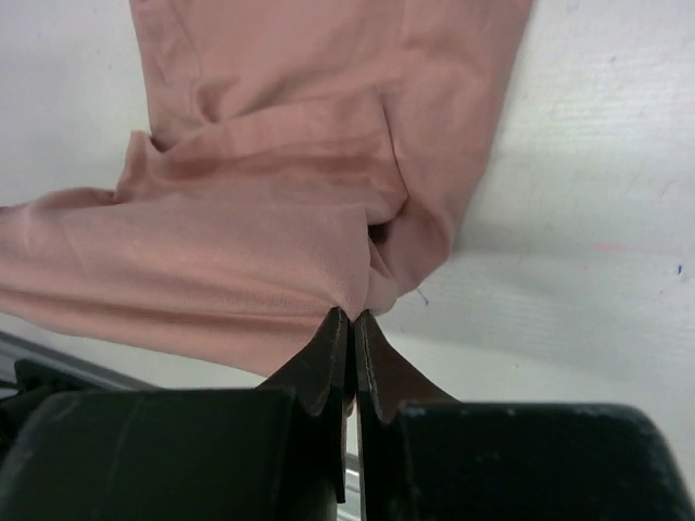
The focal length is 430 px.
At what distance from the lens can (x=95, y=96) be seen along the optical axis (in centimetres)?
37.0

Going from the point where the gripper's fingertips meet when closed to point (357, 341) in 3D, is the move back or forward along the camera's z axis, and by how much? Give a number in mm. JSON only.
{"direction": "back", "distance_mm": 39}

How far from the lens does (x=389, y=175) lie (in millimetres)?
241

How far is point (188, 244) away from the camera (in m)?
0.17

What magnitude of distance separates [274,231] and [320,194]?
0.09 m

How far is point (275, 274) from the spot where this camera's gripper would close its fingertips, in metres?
0.03

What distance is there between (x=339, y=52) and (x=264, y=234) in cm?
14.0

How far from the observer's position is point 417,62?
0.23 meters

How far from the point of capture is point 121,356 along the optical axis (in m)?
0.43

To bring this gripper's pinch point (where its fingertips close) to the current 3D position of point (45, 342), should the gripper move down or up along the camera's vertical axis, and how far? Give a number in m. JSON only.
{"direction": "down", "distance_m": 0.071}

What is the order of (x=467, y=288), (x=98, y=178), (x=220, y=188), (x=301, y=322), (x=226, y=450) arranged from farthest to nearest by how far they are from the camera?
(x=98, y=178)
(x=220, y=188)
(x=467, y=288)
(x=301, y=322)
(x=226, y=450)

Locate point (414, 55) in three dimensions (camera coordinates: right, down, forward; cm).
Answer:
(3.1, -11.3, 22.8)

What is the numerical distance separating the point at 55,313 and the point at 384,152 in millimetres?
195

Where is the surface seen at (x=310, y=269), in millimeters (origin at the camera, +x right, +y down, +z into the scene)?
(-16, 1, 150)

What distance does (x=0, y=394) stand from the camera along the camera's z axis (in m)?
0.54

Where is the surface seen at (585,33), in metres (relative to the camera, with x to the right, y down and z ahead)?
(0.109, -0.111, 0.200)

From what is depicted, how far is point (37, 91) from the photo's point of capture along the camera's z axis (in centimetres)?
40.7

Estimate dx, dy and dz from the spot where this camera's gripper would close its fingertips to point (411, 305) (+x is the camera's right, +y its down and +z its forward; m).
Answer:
(0.036, 0.006, 0.121)

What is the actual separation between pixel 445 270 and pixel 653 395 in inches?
4.89

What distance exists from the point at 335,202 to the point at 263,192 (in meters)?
0.05

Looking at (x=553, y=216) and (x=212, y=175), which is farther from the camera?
(x=212, y=175)

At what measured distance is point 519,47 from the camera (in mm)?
214

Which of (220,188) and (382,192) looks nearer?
(382,192)

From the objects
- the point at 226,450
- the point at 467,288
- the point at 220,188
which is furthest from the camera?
the point at 220,188

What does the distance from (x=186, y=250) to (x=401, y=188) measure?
0.12 m

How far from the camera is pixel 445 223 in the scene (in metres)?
0.23

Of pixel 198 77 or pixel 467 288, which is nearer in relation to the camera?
pixel 467 288
